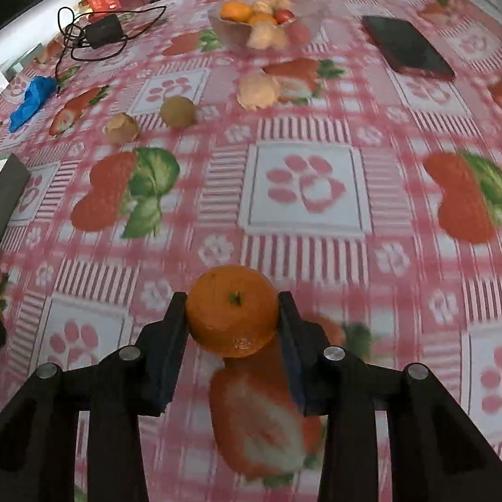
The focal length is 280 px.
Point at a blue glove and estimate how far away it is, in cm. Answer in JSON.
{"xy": [42, 87], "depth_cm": 31.6}
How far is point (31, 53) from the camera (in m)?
1.35
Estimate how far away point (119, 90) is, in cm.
27.5
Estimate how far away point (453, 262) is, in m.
0.12
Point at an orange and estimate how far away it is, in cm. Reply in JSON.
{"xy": [233, 301], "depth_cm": 9.7}
